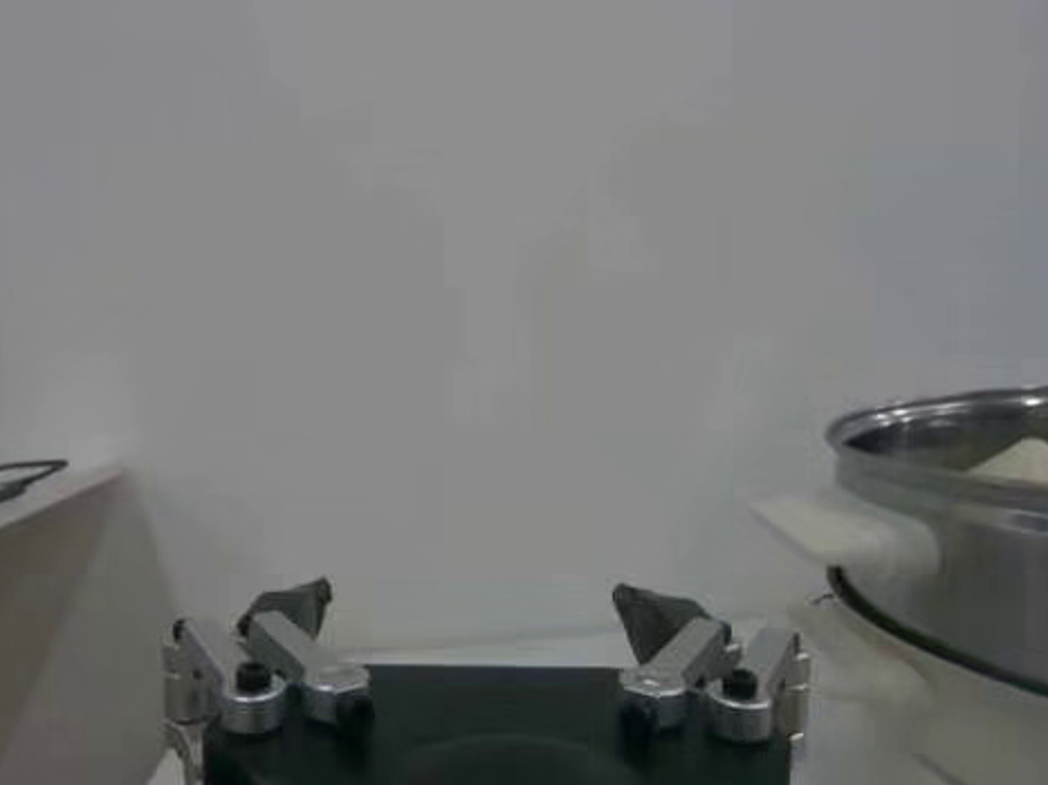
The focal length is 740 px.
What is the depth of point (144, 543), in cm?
69.4
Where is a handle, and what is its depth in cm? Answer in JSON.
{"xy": [844, 534], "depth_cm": 29.9}
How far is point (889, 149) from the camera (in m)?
0.624
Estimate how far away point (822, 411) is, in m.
0.650
